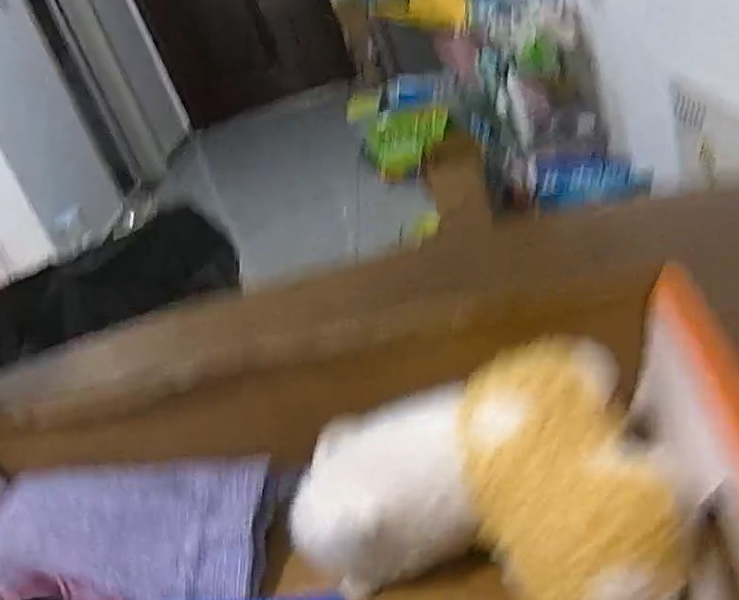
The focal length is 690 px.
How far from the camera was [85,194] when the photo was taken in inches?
117.35

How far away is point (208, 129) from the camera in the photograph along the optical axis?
14.997 ft

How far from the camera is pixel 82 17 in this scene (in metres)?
3.464

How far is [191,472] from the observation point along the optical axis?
27.4cm

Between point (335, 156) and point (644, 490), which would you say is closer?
point (644, 490)

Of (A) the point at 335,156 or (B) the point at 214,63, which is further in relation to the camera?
(B) the point at 214,63

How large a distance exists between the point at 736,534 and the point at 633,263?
0.225 m

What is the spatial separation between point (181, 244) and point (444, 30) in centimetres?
169.2

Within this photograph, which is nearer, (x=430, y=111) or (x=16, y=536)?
(x=16, y=536)

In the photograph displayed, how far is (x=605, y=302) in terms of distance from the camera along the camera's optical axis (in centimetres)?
23.5

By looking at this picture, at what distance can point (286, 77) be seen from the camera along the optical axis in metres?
4.446

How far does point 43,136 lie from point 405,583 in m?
2.987

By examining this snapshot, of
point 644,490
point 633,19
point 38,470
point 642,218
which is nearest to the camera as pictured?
point 644,490

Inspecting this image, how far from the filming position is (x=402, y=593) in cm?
22.2

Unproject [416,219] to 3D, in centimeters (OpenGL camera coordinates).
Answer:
(15.8, 27.8, -235.8)

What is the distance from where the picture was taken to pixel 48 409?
0.285 m

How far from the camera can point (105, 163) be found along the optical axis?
10.759ft

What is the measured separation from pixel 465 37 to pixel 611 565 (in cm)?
223.5

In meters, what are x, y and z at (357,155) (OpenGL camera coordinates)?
(-0.049, 0.673, -3.158)

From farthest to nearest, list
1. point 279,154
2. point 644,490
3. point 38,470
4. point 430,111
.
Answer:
point 279,154, point 430,111, point 38,470, point 644,490

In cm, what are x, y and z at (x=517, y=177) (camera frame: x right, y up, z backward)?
(41.6, 35.7, -192.1)

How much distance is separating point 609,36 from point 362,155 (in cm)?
171.8

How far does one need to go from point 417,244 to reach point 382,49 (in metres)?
2.500
